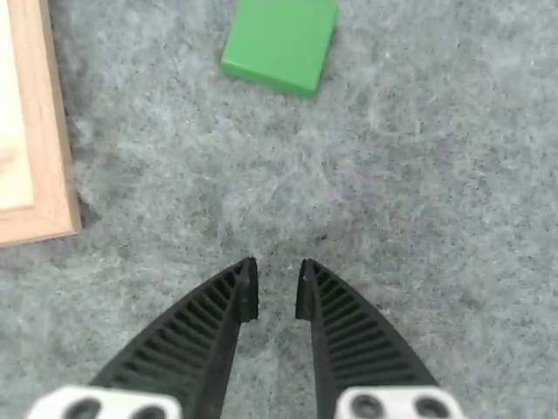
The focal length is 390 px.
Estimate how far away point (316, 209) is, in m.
0.15
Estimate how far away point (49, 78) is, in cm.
13.4
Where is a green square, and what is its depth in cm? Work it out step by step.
Pixel: (281, 42)
Endpoints: (231, 23), (327, 51)
Span in the image = sqrt((327 - 231)^2 + (51 - 23)^2) = 100 px
Physical span ≈ 3.6 cm
Depth = focal length * physical span / span in the image = 390 * 3.6 / 100 = 14.0 cm
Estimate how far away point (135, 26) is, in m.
0.15
